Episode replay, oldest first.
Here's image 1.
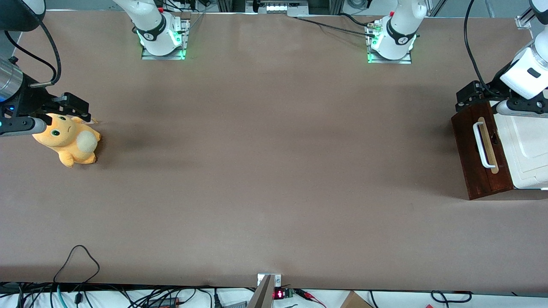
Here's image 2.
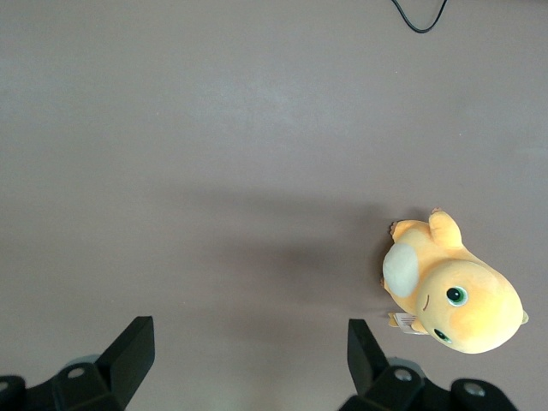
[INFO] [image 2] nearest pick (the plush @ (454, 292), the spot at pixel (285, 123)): the plush @ (454, 292)
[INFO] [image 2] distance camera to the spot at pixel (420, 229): 526 millimeters
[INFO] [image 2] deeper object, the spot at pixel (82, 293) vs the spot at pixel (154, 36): the spot at pixel (82, 293)
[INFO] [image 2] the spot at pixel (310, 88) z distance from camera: 546 millimeters
